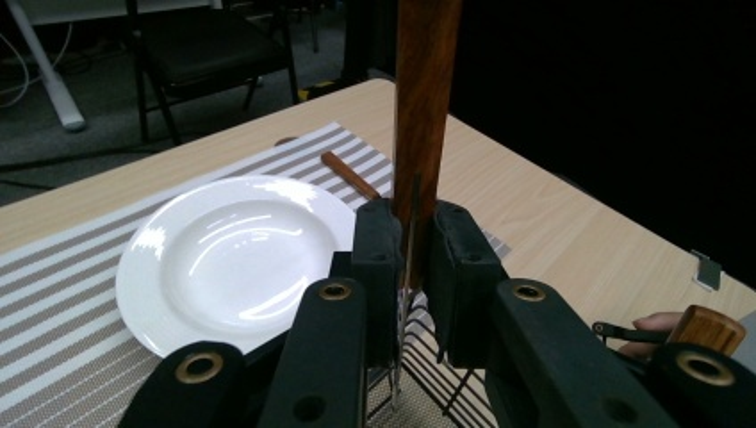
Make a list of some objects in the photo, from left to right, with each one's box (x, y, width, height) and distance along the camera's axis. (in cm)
1. striped placemat: [0, 123, 392, 303]; 29.1 cm
2. white plate: [116, 175, 239, 182]; 35.9 cm

